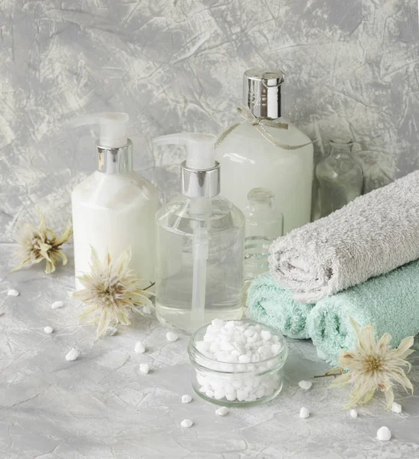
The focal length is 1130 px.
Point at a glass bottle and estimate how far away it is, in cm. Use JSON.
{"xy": [198, 245], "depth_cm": 96.8}
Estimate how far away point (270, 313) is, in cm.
97.0
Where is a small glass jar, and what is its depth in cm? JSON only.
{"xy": [259, 232], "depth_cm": 104.9}
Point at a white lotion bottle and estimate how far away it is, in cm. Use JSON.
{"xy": [114, 203], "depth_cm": 100.5}
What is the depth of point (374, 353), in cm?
87.2
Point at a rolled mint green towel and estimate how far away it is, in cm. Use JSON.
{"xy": [277, 307], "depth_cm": 95.8}
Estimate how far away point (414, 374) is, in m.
0.925
